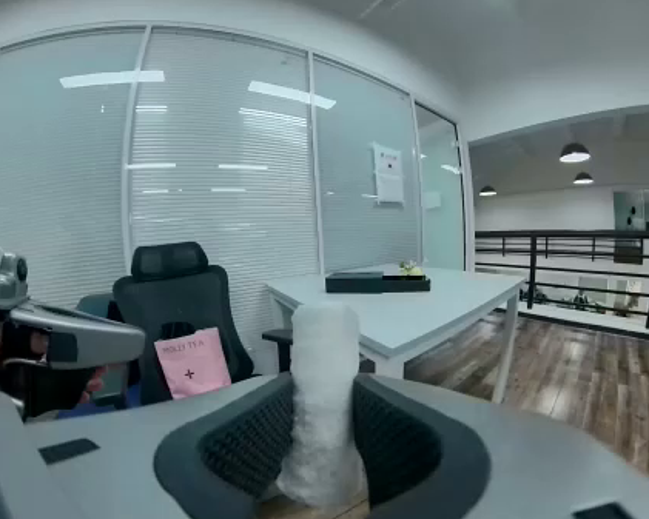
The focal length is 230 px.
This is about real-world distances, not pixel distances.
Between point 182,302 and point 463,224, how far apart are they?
3.000 metres

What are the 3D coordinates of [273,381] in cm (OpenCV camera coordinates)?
(-2.3, 5.6, 9.9)

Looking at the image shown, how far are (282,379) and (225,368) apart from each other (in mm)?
931

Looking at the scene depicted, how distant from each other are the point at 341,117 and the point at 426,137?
117.0cm

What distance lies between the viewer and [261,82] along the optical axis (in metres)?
1.292

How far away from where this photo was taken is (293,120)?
1.428 metres

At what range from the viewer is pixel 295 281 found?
4.460 feet

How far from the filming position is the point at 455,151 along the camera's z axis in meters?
2.561

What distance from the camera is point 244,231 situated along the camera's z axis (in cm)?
131.5

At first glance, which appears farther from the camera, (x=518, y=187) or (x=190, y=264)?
(x=518, y=187)

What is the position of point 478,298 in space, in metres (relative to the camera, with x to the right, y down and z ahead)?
(0.579, 0.145, 0.784)

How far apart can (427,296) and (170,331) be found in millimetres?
1061

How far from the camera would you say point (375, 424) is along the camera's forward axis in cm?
8.6

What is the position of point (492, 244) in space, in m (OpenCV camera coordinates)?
(3.179, -0.290, 3.885)

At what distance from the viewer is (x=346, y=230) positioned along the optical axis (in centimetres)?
168.6

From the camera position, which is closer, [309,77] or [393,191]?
[309,77]

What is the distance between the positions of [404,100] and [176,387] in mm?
2753

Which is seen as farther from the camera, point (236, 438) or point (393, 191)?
point (393, 191)

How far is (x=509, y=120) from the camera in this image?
6.751 ft

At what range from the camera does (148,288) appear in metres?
0.917

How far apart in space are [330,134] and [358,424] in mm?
1778

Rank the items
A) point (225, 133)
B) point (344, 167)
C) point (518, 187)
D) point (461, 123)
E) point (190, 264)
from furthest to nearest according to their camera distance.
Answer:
1. point (518, 187)
2. point (461, 123)
3. point (344, 167)
4. point (225, 133)
5. point (190, 264)

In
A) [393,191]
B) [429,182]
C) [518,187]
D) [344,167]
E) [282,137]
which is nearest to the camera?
[282,137]
